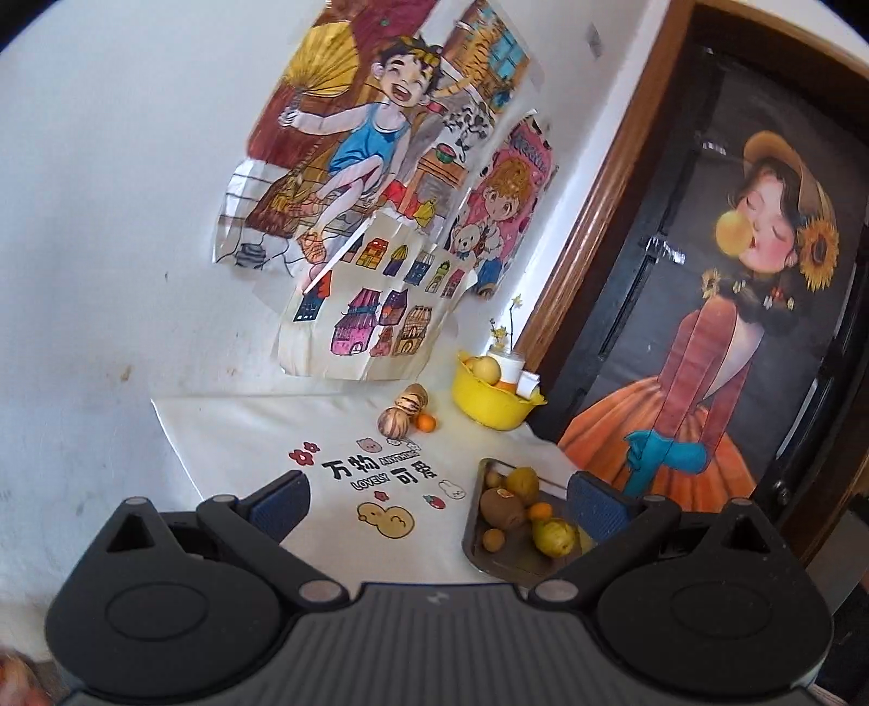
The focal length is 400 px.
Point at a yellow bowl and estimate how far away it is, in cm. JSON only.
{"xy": [502, 410], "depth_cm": 80.3}
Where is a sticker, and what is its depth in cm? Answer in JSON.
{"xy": [394, 523], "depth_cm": 43.2}
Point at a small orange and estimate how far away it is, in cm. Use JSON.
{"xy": [427, 422], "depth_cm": 68.3}
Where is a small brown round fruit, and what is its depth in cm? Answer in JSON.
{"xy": [493, 537], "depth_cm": 45.4}
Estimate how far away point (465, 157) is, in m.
0.586
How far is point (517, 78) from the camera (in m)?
0.551
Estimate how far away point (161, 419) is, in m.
0.371
